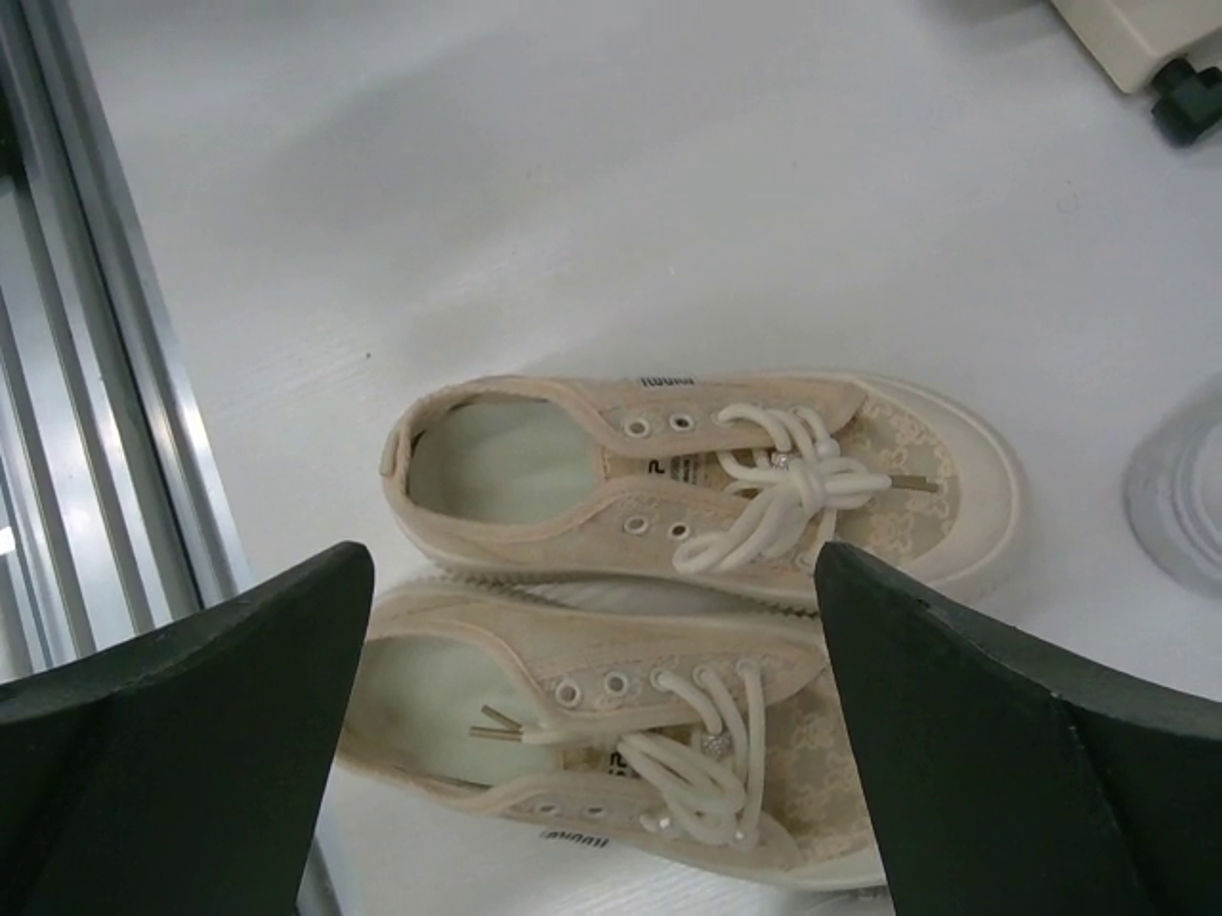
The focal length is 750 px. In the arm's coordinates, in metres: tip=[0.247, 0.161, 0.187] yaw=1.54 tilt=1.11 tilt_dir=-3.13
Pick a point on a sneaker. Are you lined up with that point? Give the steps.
Sneaker: pixel (684, 739)
Where the gripper would land if lowered straight down: (630, 602)
Error right in the image ≈ 0.019 m
Error up in the image ≈ -0.046 m
Image right, in the arm's axes = (cos(yaw), sin(yaw)) = (cos(1.54), sin(1.54)) = (0.031, 1.000)
Image up, in the arm's axes = (-sin(yaw), cos(yaw)) = (-1.000, 0.031)
Move = error right × image right + error up × image up = 0.019 × (0.031, 1.000) + (-0.046) × (-1.000, 0.031) = (0.047, 0.018) m
New position = tip + move = (0.247, 0.161) + (0.047, 0.018) = (0.294, 0.179) m
Distance to move = √(0.047² + 0.018²) = 0.050 m
Lined up (within 0.02 m)? 0.050 ≥ 0.02, so no
